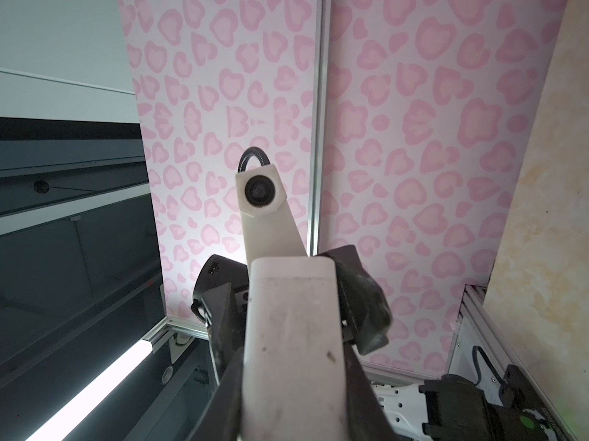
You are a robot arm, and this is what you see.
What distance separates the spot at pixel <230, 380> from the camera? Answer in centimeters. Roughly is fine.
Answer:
7 cm
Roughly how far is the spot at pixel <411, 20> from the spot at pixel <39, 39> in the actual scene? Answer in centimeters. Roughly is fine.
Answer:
186 cm
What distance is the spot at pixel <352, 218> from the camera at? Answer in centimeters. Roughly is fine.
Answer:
65 cm
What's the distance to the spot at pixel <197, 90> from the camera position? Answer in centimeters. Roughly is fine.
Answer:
66 cm
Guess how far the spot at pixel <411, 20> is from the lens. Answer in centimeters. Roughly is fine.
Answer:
51 cm
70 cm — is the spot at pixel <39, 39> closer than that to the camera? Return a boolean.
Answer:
false
